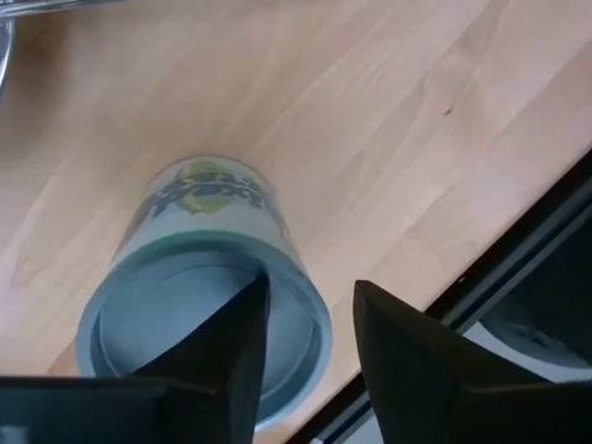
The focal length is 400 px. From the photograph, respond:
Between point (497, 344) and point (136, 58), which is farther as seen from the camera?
point (497, 344)

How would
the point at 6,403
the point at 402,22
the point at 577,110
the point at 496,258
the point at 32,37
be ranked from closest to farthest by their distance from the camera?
the point at 6,403 → the point at 32,37 → the point at 402,22 → the point at 577,110 → the point at 496,258

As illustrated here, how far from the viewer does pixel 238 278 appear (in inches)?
3.93

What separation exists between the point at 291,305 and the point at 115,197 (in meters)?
0.10

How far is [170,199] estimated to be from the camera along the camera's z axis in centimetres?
11.6

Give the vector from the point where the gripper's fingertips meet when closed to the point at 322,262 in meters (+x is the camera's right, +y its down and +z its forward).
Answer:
(0.009, -0.001, 0.087)

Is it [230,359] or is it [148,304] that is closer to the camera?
[230,359]

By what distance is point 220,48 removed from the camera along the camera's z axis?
14.6 centimetres

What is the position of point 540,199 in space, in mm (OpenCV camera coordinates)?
(123, -11, 208)

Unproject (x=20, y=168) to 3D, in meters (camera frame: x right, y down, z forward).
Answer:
(-0.108, -0.021, 0.149)

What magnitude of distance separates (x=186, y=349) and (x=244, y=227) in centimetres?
3.7

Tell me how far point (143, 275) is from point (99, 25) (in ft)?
0.32

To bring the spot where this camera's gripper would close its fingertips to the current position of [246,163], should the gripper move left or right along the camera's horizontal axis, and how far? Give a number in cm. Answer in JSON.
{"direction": "left", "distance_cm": 2.4}

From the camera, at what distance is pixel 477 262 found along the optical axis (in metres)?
0.22

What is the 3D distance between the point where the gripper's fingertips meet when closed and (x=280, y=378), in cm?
2.4

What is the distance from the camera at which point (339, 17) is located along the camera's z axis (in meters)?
0.15

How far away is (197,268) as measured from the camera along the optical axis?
0.316 ft

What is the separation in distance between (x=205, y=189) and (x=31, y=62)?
8.4 centimetres

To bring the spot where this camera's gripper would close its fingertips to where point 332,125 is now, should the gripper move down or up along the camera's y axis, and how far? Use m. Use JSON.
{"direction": "up", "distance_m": 0.061}

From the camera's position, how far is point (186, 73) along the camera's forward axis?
14.8cm

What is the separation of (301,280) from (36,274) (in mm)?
137

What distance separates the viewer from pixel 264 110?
160mm

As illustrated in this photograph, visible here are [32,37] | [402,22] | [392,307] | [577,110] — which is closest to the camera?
[392,307]

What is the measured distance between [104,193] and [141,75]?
50 mm

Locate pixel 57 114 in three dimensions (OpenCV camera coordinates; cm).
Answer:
(-8.9, -4.0, 14.3)

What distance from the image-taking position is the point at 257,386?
8.5cm

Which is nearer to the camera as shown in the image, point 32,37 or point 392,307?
point 392,307
